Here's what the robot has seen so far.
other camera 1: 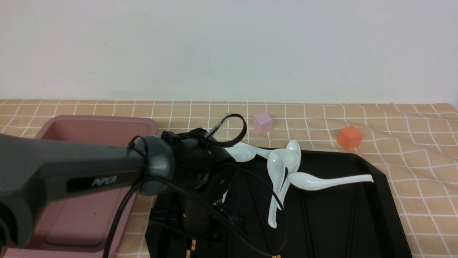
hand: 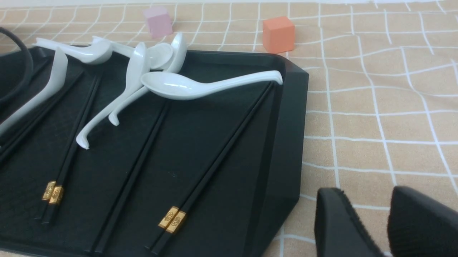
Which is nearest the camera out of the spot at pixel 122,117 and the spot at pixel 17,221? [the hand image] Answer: the spot at pixel 17,221
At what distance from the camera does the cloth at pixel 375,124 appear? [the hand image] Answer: 32.6 cm
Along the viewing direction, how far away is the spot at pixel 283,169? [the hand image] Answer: 24.5 cm
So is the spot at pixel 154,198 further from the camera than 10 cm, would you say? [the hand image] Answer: yes
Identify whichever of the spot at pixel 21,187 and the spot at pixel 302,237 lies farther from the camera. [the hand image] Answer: the spot at pixel 21,187
